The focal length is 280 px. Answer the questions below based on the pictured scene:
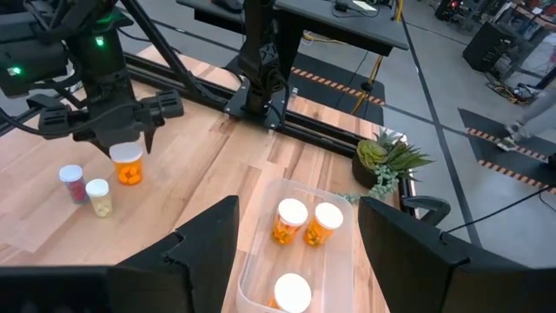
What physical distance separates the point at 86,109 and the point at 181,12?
333.8 cm

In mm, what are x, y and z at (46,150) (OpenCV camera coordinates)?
(-386, -13, 470)

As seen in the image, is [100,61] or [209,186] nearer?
[100,61]

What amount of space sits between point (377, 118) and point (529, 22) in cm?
295.2

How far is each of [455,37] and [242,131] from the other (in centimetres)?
590.7

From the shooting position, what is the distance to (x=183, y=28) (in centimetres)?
293.1

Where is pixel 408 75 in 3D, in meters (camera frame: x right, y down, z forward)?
(1.577, -0.983, 3.316)

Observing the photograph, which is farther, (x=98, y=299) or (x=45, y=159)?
(x=45, y=159)

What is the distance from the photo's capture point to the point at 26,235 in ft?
1.226

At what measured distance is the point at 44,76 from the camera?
0.295m

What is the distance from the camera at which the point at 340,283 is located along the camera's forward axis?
43.2 centimetres

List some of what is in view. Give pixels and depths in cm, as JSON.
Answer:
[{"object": "wide bottle", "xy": [128, 165], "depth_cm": 43.0}]

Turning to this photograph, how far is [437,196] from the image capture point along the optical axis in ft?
6.334

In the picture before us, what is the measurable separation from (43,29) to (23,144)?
289mm

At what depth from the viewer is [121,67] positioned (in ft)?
1.153

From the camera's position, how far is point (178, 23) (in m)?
2.966

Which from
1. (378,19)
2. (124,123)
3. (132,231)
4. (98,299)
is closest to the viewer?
(98,299)

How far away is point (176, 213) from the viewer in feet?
1.473
